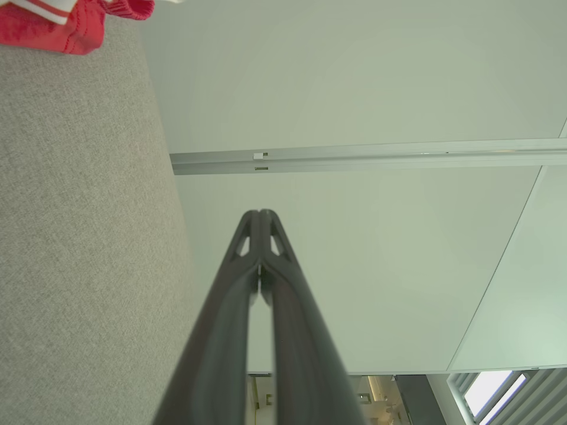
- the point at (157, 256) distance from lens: 33 centimetres
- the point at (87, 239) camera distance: 20 centimetres
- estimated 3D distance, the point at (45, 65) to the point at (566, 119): 92 centimetres
